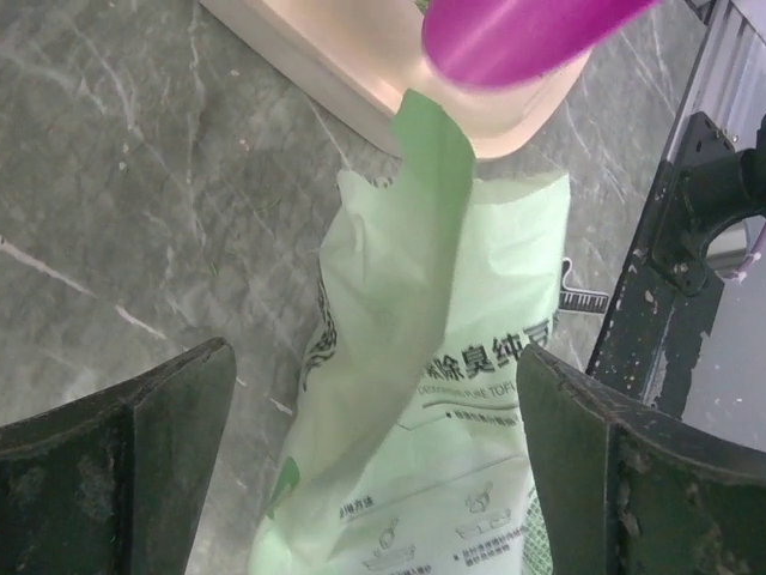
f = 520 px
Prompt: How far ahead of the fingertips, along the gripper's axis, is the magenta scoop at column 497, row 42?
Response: 11.1 centimetres

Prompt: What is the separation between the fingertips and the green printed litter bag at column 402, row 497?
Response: 10.9 centimetres

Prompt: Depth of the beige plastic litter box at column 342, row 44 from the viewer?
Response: 26.4 centimetres

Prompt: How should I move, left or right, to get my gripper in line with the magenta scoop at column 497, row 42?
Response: right

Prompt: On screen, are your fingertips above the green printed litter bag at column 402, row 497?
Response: yes

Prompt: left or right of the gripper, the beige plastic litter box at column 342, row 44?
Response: left

